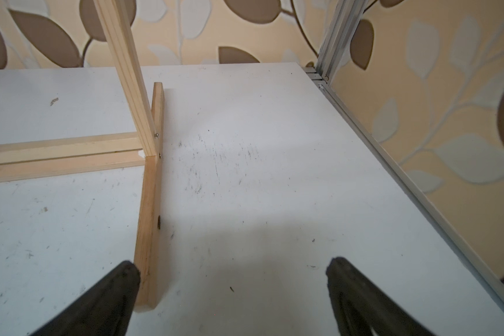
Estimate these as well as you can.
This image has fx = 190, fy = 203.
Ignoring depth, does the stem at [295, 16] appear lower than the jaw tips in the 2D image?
No.
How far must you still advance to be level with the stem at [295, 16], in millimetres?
About 370 mm.
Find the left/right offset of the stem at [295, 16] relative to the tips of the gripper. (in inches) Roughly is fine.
Right: 5 in.
